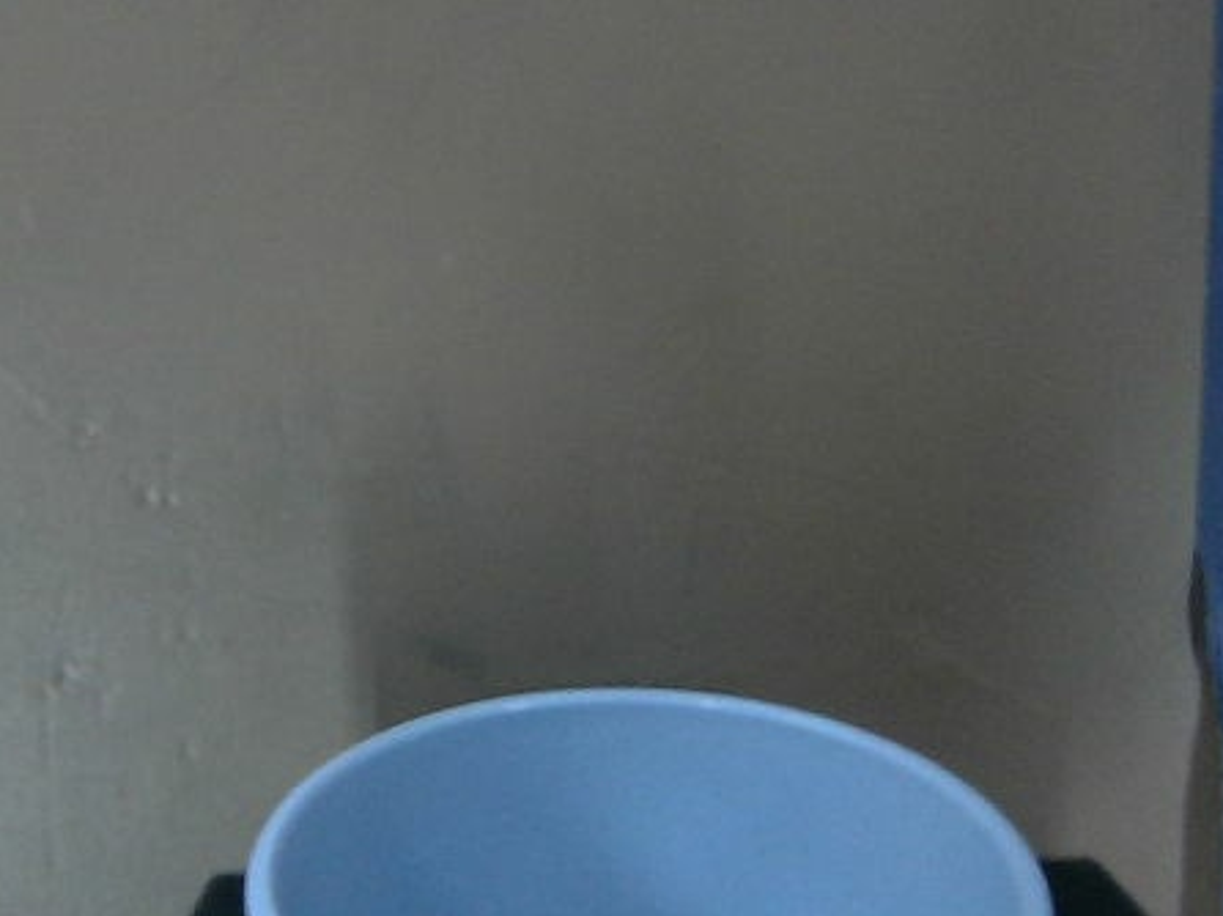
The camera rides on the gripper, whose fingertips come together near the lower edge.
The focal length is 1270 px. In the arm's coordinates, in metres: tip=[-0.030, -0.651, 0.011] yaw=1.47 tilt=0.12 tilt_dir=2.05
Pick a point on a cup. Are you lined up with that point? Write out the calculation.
Cup: pixel (604, 887)
Spot straight below the gripper: (646, 898)
Error right in the picture ≈ -0.006 m
Error up in the picture ≈ 0.002 m
Picture right, in the arm's axes = (cos(yaw), sin(yaw)) = (cos(1.47), sin(1.47)) = (0.101, 0.995)
Picture up, in the arm's axes = (-sin(yaw), cos(yaw)) = (-0.995, 0.101)
Move = error right * picture right + error up * picture up = -0.006 * (0.101, 0.995) + 0.002 * (-0.995, 0.101) = (-0.003, -0.006) m
New position = tip + move = (-0.030, -0.651) + (-0.003, -0.006) = (-0.033, -0.657) m
Length of the move = sqrt((-0.003)^2 + (-0.006)^2) = 0.007 m
Lined up (within 0.02 m)? 0.007 < 0.02, so yes
